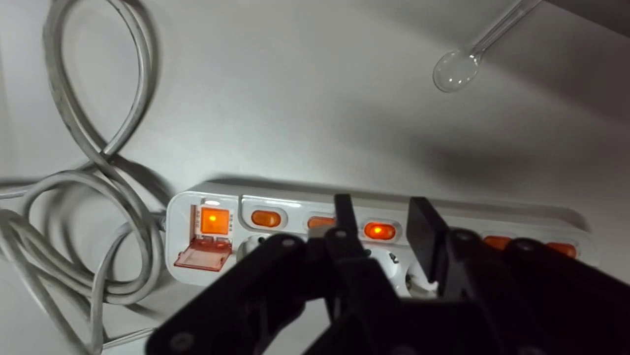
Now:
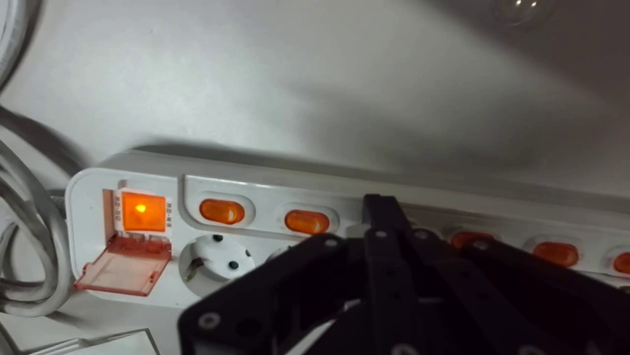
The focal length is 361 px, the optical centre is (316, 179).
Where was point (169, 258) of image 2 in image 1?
[230, 252]
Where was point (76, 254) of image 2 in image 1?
[169, 250]
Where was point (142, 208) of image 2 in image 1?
[214, 218]
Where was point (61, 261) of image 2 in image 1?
[155, 258]
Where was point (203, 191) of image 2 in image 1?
[254, 205]
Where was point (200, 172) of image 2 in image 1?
[252, 193]
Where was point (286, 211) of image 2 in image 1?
[308, 218]
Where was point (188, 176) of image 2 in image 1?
[244, 196]
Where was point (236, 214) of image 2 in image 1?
[275, 220]
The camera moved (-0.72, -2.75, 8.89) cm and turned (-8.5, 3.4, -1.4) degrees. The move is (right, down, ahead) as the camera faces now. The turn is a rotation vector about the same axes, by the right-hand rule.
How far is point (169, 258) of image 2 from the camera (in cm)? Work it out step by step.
Match in image 1: (230, 252)
Lens distortion: small
Without the rotation = (230, 252) rotated by (8.5, -3.4, 1.4) degrees = (208, 196)
Parallax in y = 196 - 258 = -62 px
Pixels from centre = 196 - 179 = 17 px
Depth = (focal length * move down - pixels from centre * move ahead) / parallax = (361 * (-2.75) - 17 * 8.89) / (-62) = (-992.75 - 151.13) / (-62) = -1143.88 / (-62) = 18.4 cm
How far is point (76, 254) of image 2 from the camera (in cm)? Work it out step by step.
Match in image 1: (169, 250)
Lens distortion: small
Without the rotation = (169, 250) rotated by (8.5, -3.4, 1.4) degrees = (145, 193)
Parallax in x = 145 - 76 = 69 px
Pixels from centre = 145 - 316 = -171 px
Depth = (focal length * move right - pixels from centre * move ahead) / parallax = (361 * (-0.72) - (-171) * 8.89) / 69 = (-259.92 - (-1520.19)) / 69 = 1260.27 / 69 = 18.3 cm
